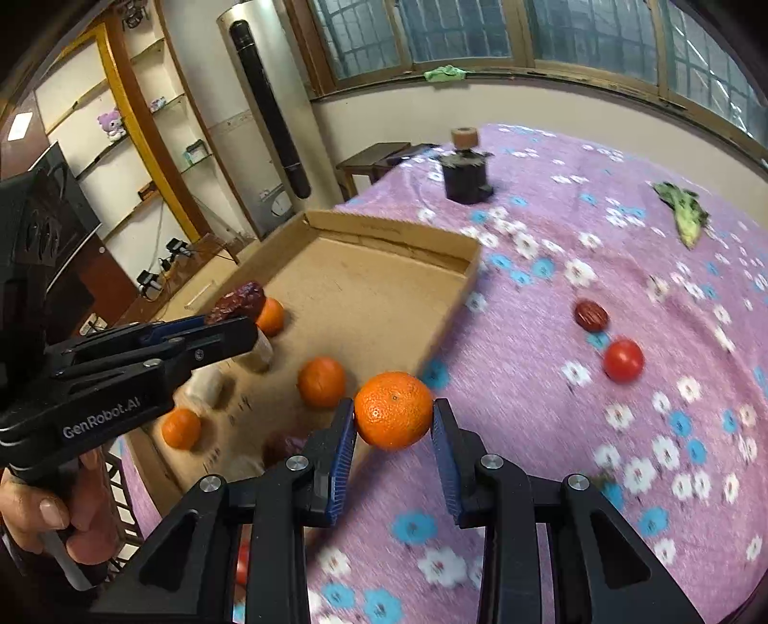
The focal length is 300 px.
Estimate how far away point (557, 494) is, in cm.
6.5
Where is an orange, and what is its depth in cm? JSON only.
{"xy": [394, 408], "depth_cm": 10.6}
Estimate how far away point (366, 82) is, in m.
1.311
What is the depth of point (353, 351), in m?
0.220
